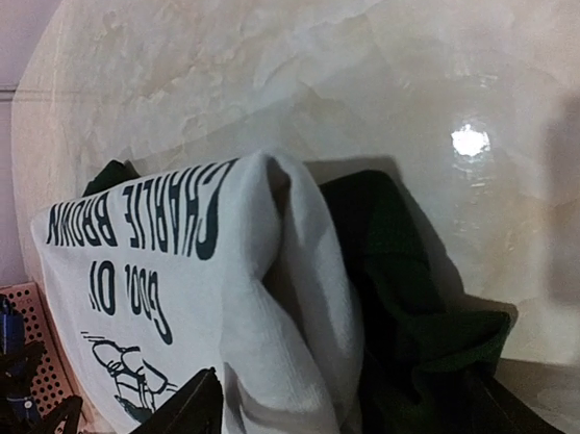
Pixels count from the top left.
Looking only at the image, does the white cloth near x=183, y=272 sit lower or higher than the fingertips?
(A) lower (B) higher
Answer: (B)
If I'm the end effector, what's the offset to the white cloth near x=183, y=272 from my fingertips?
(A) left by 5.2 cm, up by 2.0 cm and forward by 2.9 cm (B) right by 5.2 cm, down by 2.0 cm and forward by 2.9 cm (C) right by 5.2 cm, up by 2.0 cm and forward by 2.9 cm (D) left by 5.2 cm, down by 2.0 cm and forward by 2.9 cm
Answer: (A)
